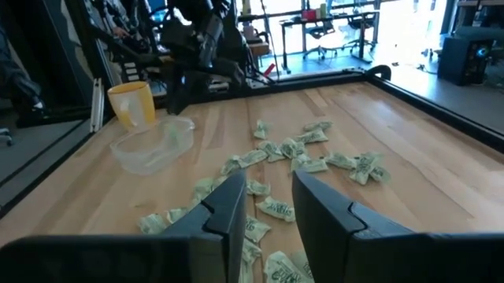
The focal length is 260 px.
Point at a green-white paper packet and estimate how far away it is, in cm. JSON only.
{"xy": [151, 223], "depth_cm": 31.4}
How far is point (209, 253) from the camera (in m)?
0.043
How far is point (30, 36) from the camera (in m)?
2.587
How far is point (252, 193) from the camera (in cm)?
34.6
